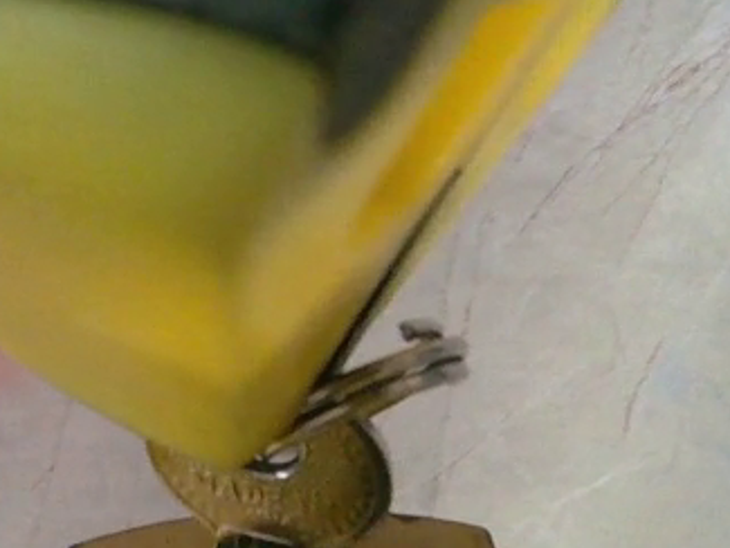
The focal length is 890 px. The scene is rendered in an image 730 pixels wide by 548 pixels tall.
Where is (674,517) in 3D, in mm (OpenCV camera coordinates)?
(51, 41, 153)

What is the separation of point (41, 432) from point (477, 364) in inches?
4.54

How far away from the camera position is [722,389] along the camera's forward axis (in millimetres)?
156

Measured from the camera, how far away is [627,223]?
0.557 ft

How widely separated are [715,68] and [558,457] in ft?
0.26

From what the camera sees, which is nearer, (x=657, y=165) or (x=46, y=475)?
(x=657, y=165)

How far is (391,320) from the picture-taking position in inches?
7.31

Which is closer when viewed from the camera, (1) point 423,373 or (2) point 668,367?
(1) point 423,373

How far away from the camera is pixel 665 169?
17.0 centimetres

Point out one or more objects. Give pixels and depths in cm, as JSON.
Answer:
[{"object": "inserted key", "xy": [272, 488], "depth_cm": 5.9}]

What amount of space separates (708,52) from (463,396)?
8.0 centimetres

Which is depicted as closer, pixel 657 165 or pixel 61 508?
pixel 657 165

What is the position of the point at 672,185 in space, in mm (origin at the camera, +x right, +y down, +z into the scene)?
(56, -16, 168)

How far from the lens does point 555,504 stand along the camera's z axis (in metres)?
0.16

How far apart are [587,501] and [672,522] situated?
0.01 m

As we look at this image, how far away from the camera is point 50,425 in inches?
8.57

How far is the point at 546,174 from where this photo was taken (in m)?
0.18

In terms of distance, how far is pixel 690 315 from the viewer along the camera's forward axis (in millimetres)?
161
